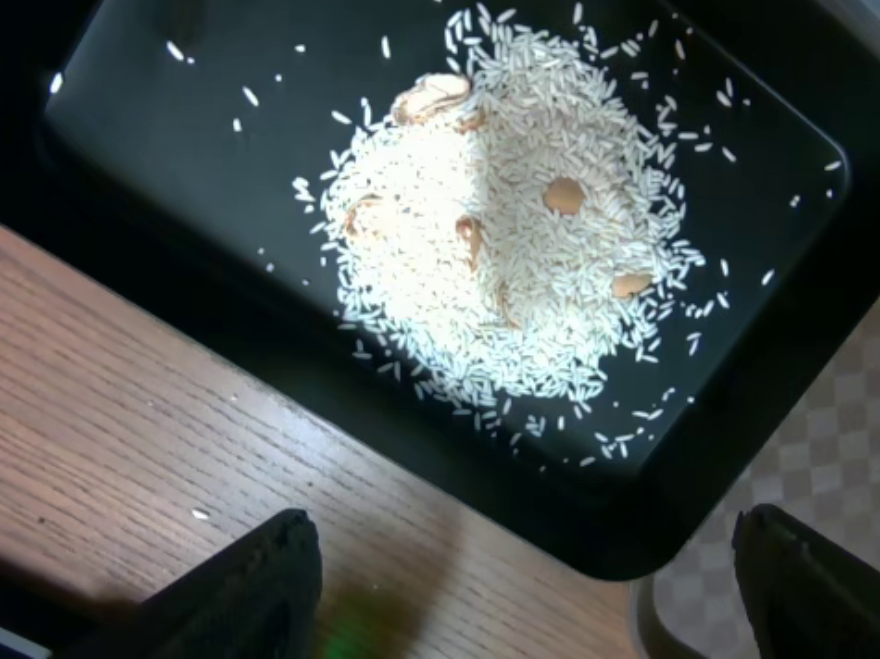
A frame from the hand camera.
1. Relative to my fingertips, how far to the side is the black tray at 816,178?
I need to move sideways to line up with the black tray at 816,178, and the move is 0.109 m to the right.
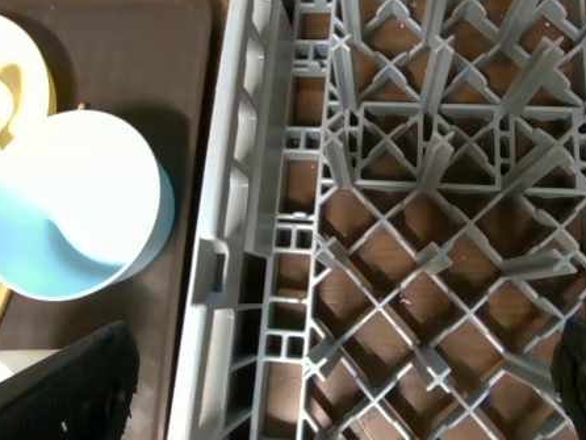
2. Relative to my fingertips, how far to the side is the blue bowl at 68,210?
I need to move sideways to line up with the blue bowl at 68,210, and the move is 0.195 m to the left.
